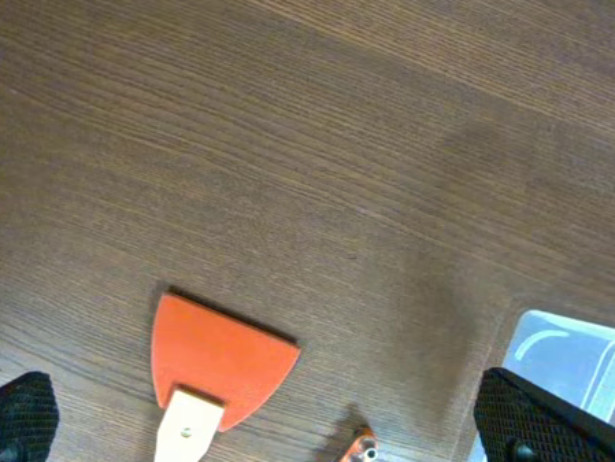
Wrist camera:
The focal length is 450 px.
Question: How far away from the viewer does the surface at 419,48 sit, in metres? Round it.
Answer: 0.30 metres

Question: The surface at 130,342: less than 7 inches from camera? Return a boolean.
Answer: false

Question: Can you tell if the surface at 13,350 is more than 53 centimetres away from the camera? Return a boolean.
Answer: false

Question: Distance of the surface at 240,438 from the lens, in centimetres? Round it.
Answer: 30 centimetres

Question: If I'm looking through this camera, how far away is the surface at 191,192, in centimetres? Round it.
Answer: 29 centimetres

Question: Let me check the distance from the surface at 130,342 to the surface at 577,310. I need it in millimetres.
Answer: 303 millimetres

